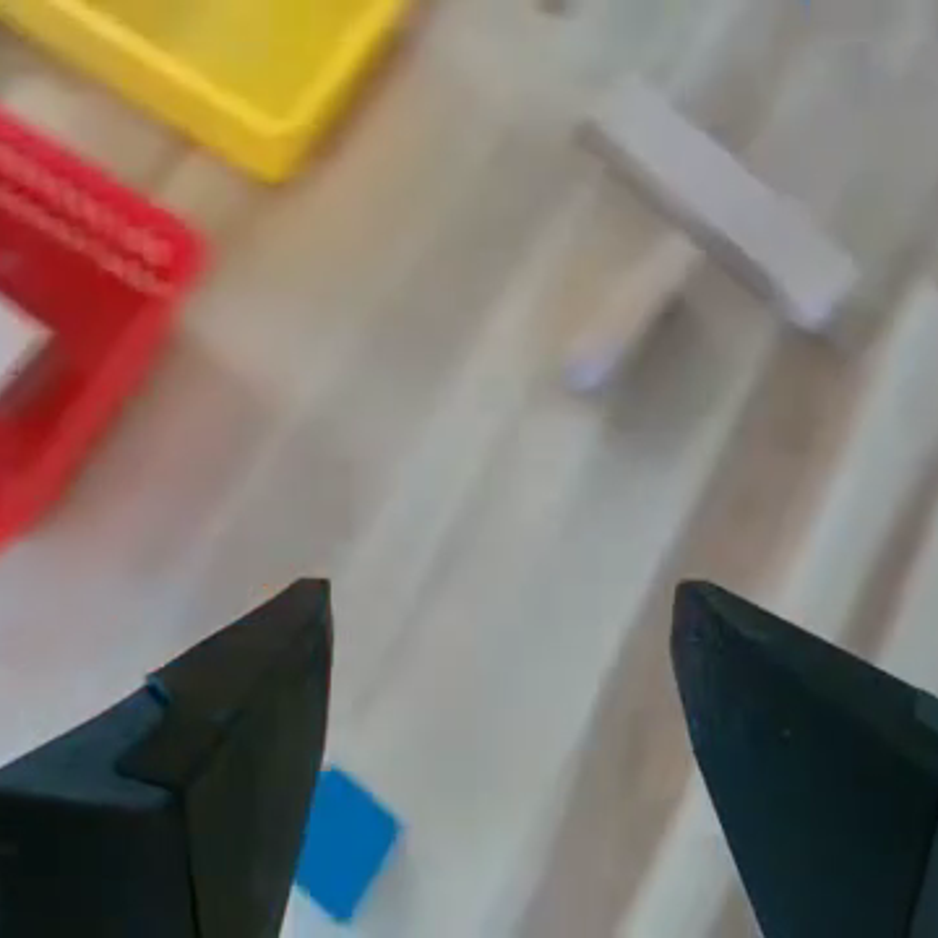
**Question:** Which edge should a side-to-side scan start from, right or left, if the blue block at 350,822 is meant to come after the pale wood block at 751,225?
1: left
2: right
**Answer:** 2

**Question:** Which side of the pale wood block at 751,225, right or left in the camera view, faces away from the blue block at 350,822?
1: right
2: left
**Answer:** 1

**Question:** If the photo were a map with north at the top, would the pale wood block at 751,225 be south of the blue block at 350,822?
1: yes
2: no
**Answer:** 2

